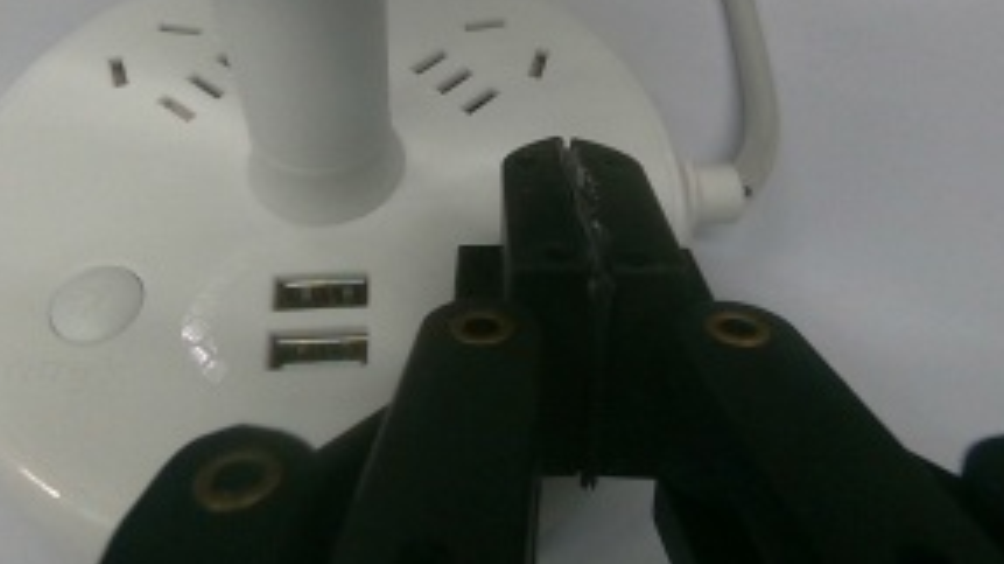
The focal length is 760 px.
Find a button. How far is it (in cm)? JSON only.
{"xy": [89, 306], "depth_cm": 10.3}
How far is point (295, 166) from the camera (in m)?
0.107
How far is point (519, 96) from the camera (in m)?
0.132
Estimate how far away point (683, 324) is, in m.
0.073
